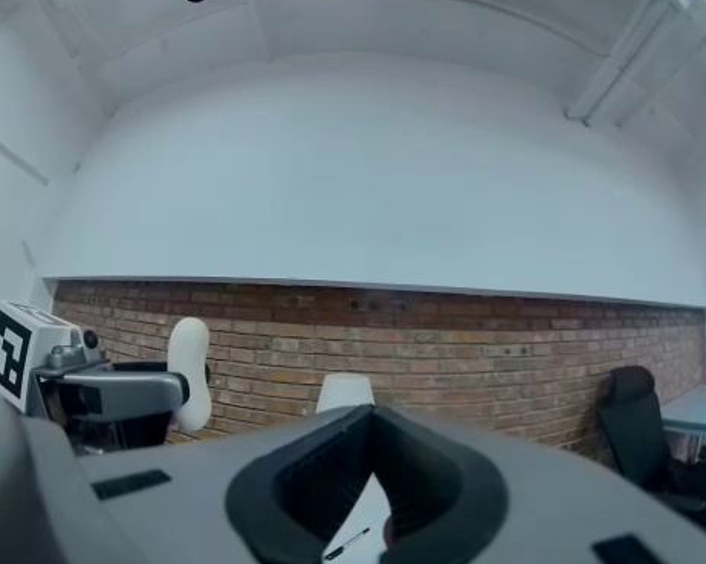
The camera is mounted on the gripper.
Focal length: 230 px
Input: Can you tell if pixel <459, 372> is more than 32 centimeters away from the camera? Answer yes or no.
Output: yes
Input: Determine whether pixel <314, 199> is located at a distance greater than 60 centimeters from the camera. Answer yes or no.
Output: yes
Input: How far off is pixel <243, 370> from whoever took this picture, in centimetres?
Output: 82.6 centimeters
Input: How much distance separates the camera from pixel <416, 185>, in centimetres?
Output: 85.3 centimeters
Input: For this image, determine the depth of pixel <520, 314>. Give it in centimetres.
Output: 81.5 centimeters
Input: I'm checking: pixel <416, 226> further than 40 centimeters from the camera? Answer yes or no.
Output: yes
